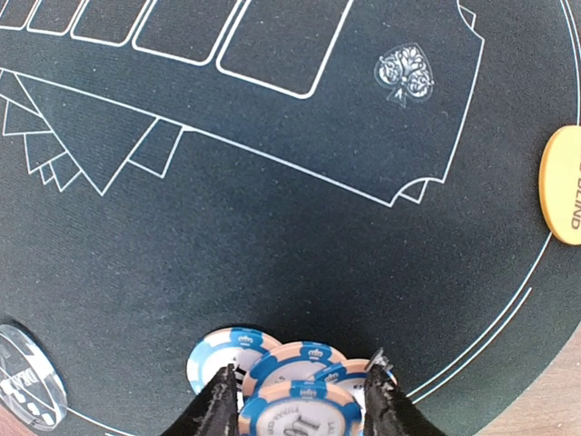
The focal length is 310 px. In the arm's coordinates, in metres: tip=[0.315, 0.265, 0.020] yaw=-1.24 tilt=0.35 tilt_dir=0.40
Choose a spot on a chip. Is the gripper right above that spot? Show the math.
Chip: pixel (295, 408)
Going straight down, the gripper lands at: (299, 380)
Gap right in the picture ≈ -0.001 m
Gap up in the picture ≈ 0.004 m
Picture right, in the arm's axes = (cos(yaw), sin(yaw)) = (cos(-1.24), sin(-1.24)) = (0.325, -0.946)
Picture up, in the arm's axes = (-sin(yaw), cos(yaw)) = (0.946, 0.325)
Move = gap right · picture right + gap up · picture up = -0.001 · (0.325, -0.946) + 0.004 · (0.946, 0.325) = (0.003, 0.002) m
New position = tip + move = (0.315, 0.265) + (0.003, 0.002) = (0.318, 0.267) m
Length of the move = √(0.003² + 0.002²) = 0.004 m
Lined up (within 0.02 m)? 0.004 < 0.02, so yes
